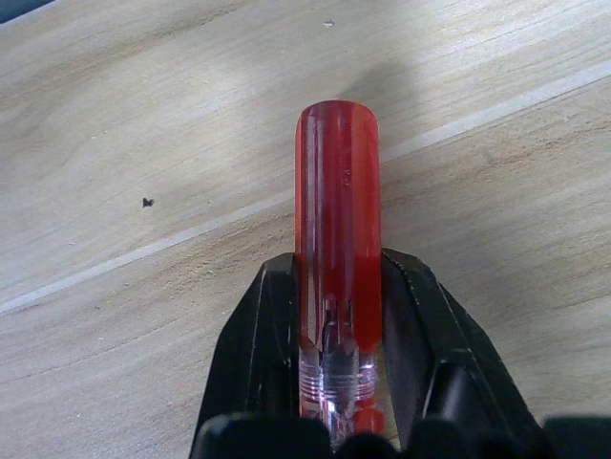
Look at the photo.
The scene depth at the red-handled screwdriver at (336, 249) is 92 millimeters.
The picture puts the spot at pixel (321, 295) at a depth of 92 millimeters.
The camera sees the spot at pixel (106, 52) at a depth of 133 millimeters.
